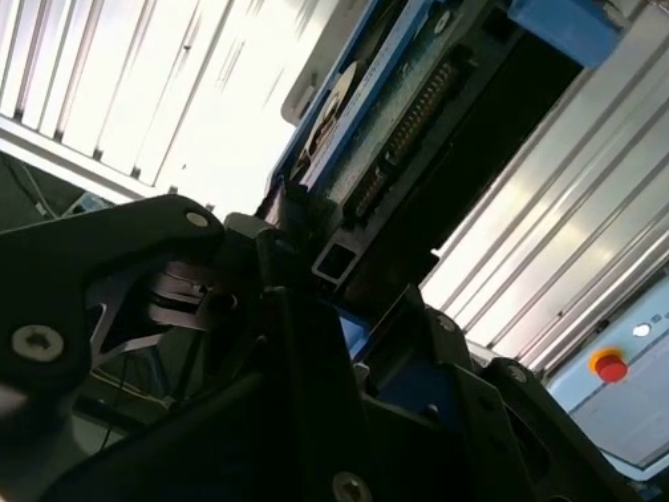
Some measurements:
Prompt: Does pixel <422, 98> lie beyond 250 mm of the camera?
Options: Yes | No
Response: No

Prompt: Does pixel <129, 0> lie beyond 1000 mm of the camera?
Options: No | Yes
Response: No

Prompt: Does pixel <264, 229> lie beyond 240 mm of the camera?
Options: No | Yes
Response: No

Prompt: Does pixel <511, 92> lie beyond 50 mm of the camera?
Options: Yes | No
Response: Yes

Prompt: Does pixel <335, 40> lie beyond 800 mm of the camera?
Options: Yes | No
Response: No

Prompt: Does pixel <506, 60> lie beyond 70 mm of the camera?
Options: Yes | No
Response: Yes

